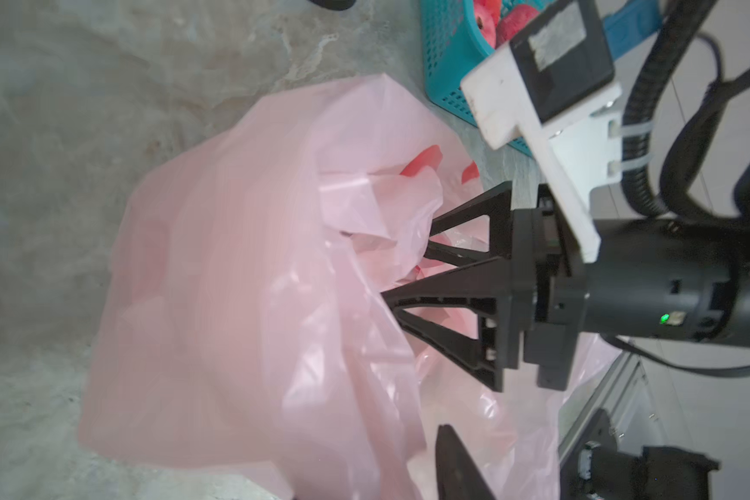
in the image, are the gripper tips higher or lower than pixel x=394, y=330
In the image, the gripper tips appear lower than pixel x=394, y=330.
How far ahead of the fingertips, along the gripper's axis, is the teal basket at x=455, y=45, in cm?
Close to 30.2 centimetres.
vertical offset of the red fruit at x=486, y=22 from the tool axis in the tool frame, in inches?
The gripper's vertical error to the red fruit at x=486, y=22, expressed in its own frame, is 6.9 inches up.
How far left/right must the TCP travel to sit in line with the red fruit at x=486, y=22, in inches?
Roughly 4.1 inches to the right for the red fruit at x=486, y=22.
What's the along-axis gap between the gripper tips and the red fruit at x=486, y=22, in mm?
That'd be 361 millimetres.
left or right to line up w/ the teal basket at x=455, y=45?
From what I can see, right.
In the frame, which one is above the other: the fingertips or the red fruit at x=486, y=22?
The red fruit at x=486, y=22 appears above the fingertips in the frame.
